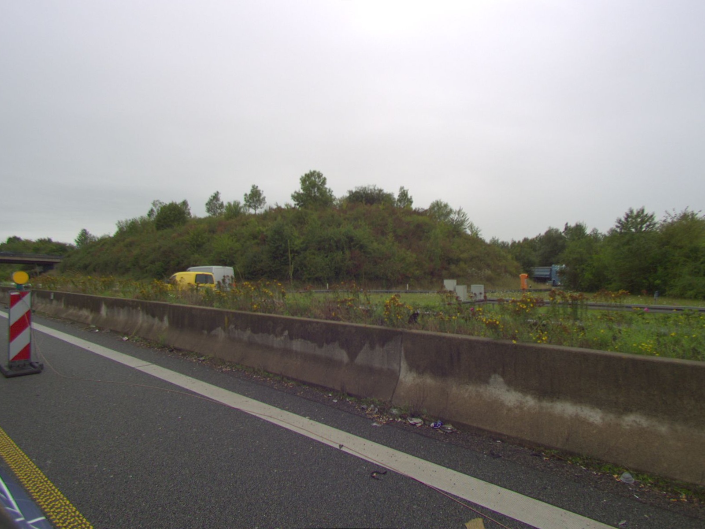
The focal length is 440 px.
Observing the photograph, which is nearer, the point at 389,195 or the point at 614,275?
the point at 614,275

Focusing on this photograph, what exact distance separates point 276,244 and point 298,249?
3050mm

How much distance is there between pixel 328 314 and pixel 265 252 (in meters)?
54.9

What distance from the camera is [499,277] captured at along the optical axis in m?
66.6

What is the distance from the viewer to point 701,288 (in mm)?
30394

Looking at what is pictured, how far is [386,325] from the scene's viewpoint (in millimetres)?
5943

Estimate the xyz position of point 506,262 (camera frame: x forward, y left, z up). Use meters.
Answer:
(76.81, -26.71, 0.45)

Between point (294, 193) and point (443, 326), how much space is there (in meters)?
74.8

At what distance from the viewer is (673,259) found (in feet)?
113

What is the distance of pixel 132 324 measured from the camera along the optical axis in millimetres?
9985

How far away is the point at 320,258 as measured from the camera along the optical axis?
57.8 m

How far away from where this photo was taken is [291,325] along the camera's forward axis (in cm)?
604

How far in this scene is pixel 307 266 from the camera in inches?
2262

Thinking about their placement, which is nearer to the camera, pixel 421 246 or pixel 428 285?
pixel 428 285

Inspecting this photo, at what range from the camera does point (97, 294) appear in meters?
14.2

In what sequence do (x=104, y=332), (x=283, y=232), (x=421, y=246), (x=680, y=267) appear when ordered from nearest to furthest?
(x=104, y=332) < (x=680, y=267) < (x=283, y=232) < (x=421, y=246)

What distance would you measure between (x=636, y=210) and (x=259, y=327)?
41530 mm

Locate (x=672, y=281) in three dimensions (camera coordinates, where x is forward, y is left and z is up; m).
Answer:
(34.06, -24.62, -1.27)

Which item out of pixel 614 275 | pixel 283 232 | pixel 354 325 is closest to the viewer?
pixel 354 325

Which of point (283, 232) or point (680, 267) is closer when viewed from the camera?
point (680, 267)

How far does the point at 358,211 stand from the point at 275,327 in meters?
66.0

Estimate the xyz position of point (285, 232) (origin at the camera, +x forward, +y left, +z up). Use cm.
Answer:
(5992, 917, 420)

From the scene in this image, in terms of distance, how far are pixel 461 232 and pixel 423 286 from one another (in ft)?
64.1
